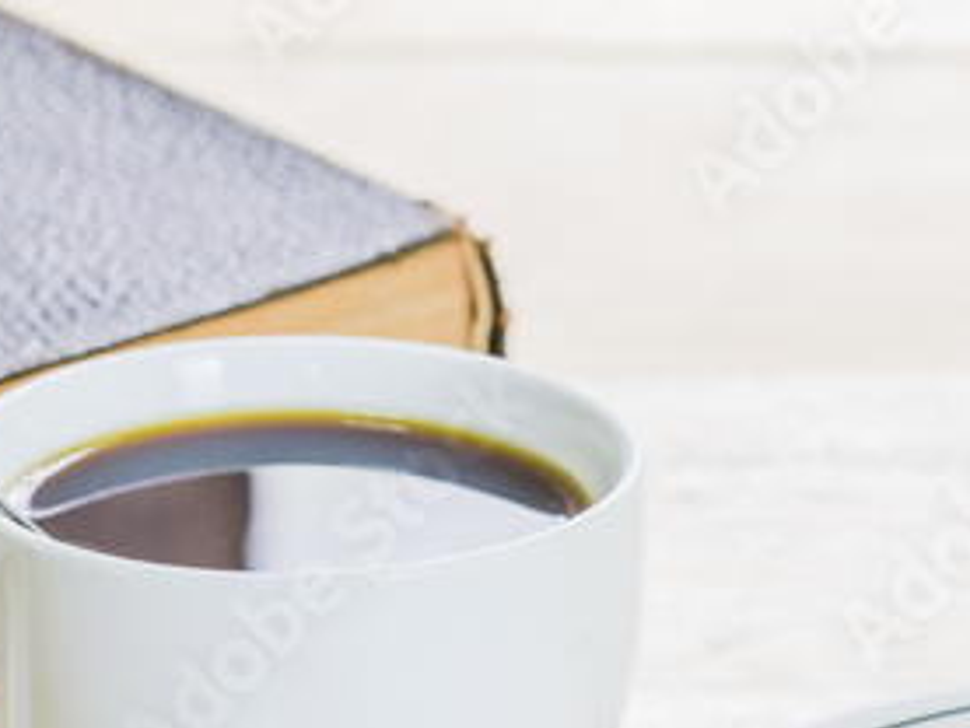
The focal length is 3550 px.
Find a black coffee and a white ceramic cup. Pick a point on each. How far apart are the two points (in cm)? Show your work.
Black coffee: pixel (292, 491), depth ~ 46.2 cm
White ceramic cup: pixel (260, 687), depth ~ 41.9 cm
Gap in the image plane ~ 2.5 cm
Depth gap = 46.2 - 41.9 = 4.3 cm
Straight-line distance = sqrt(gap in the image plane**2 + depth gap**2) = sqrt(2.5**2 + 4.3**2) = 5.0 cm
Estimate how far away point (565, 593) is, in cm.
42.8
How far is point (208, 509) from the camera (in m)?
0.46
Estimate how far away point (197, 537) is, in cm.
44.8
